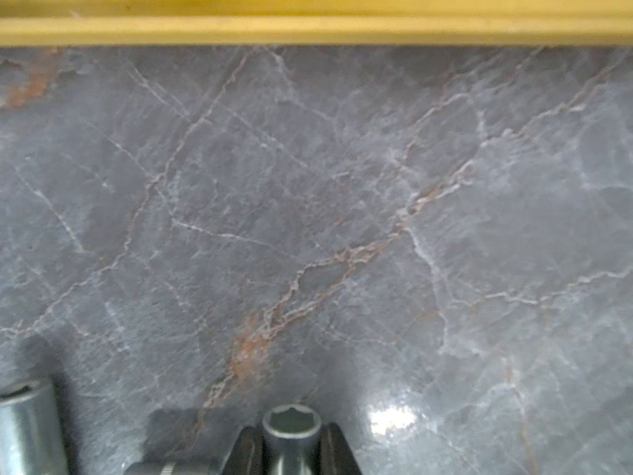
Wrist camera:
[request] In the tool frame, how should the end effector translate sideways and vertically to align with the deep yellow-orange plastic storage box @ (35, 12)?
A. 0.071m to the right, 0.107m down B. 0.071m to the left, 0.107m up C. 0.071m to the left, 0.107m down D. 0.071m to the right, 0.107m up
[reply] B.
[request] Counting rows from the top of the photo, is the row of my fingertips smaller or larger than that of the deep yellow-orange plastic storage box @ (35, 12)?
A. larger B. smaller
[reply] A.
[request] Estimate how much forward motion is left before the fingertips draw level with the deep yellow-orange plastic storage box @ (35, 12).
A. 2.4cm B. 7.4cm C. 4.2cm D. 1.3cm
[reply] C.
